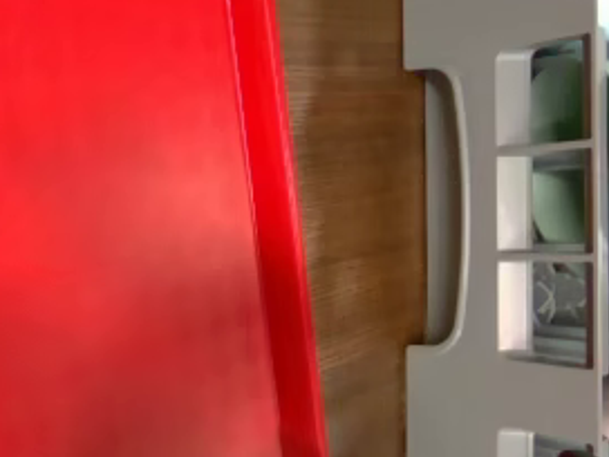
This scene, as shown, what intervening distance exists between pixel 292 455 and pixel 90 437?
0.107 m

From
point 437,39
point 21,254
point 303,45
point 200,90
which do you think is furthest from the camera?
point 437,39

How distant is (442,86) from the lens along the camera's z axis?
1.334 feet

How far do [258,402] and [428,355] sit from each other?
10.8 cm

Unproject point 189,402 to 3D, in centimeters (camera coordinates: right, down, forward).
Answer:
(-4.9, 7.3, 30.4)

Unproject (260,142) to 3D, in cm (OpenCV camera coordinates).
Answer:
(-2.0, -3.9, 32.6)

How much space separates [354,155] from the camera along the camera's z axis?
383mm

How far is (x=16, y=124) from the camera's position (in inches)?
9.88

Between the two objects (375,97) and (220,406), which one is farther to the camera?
(375,97)

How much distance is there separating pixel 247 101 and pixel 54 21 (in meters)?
0.095

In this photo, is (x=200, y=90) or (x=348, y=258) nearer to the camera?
(x=200, y=90)

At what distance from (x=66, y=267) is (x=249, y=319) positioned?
0.094 metres

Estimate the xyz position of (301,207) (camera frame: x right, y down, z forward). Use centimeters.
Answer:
(-0.3, -1.0, 35.5)

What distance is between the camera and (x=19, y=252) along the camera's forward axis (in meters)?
0.251

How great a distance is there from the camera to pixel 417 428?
15.88 inches

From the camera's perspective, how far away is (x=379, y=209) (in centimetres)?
39.6

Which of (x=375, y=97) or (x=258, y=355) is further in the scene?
(x=375, y=97)

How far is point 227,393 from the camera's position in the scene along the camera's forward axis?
0.319m

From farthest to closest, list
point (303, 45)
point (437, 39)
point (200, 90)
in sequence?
point (437, 39) → point (303, 45) → point (200, 90)

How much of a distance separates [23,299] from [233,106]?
5.01 inches

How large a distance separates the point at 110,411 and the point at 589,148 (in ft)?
0.787

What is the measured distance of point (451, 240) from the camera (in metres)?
0.402

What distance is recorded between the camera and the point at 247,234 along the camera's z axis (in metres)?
0.329
